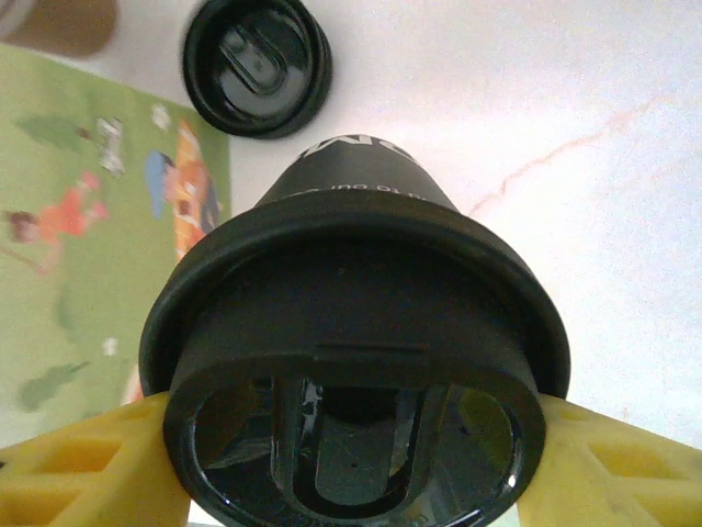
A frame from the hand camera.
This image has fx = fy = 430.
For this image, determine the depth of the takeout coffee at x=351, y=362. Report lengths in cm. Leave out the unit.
6.0
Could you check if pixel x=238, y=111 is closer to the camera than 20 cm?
no
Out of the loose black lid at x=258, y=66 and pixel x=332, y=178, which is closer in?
pixel x=332, y=178
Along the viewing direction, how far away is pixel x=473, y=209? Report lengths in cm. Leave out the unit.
29.7
